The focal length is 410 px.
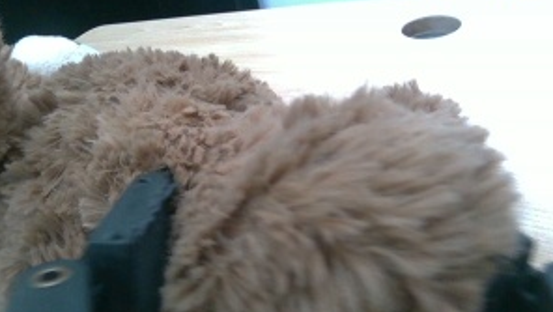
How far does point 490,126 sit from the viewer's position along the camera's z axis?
0.831 ft

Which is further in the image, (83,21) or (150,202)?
(83,21)

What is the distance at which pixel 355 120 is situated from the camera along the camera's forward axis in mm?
88

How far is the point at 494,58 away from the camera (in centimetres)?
31.5

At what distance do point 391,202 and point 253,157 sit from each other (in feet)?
0.094

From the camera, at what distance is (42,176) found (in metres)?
0.121

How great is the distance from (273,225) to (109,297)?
0.032 metres

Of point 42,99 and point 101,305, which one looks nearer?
point 101,305

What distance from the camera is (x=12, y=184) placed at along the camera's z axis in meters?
0.132

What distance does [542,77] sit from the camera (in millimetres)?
280

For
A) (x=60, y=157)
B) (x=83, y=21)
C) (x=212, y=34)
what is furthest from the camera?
(x=83, y=21)

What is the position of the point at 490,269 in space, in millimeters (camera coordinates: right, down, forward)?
(38, 21, 74)

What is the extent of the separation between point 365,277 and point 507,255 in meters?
0.027

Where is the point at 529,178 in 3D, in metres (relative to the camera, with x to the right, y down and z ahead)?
(0.129, 0.012, 0.214)

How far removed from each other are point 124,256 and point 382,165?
0.166ft

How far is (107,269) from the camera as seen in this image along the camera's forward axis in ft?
0.224

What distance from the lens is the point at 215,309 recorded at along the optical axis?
0.074 metres

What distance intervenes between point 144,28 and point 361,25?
0.338 meters

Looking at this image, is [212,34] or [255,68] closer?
[255,68]

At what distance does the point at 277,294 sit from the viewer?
7.1 cm

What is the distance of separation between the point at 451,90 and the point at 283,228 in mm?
257

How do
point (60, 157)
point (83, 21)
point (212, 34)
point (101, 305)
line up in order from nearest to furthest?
point (101, 305), point (60, 157), point (212, 34), point (83, 21)

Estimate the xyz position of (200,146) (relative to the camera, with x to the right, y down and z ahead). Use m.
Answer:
(-0.017, -0.002, 0.093)
